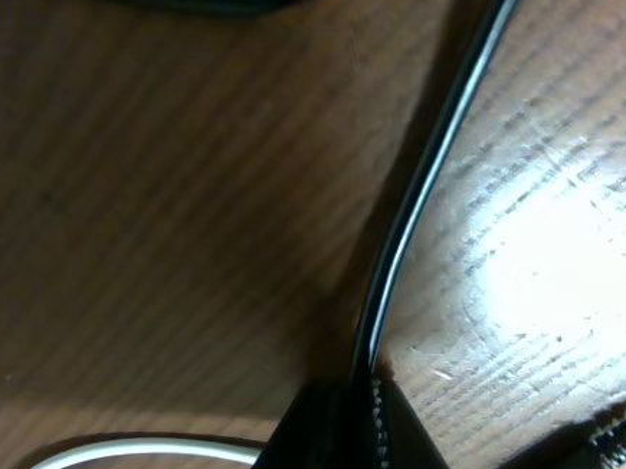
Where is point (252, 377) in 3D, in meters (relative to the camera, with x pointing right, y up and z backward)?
(-0.011, -0.027, -0.090)

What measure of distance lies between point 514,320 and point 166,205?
0.06 metres

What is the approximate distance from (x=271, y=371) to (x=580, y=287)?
5.9 centimetres

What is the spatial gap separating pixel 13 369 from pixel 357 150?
0.251 ft

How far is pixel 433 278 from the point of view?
80mm

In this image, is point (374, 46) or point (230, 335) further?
point (230, 335)

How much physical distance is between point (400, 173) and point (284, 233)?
21 millimetres

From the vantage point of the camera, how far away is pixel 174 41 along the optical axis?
2.64 inches

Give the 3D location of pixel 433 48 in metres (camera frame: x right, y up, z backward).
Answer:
(0.017, 0.026, -0.065)

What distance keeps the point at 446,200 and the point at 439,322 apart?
0.02 meters

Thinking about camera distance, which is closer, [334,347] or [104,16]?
[104,16]

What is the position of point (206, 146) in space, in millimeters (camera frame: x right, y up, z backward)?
(-16, 13, -73)

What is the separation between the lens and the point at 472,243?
7.7 cm

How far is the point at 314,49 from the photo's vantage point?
0.07 m

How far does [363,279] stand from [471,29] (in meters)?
0.04

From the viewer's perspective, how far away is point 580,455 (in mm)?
94

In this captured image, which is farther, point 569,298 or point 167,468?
point 167,468

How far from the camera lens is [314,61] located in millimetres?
67

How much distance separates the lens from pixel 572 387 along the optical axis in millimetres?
88

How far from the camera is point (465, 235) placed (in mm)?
76

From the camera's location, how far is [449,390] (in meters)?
0.09
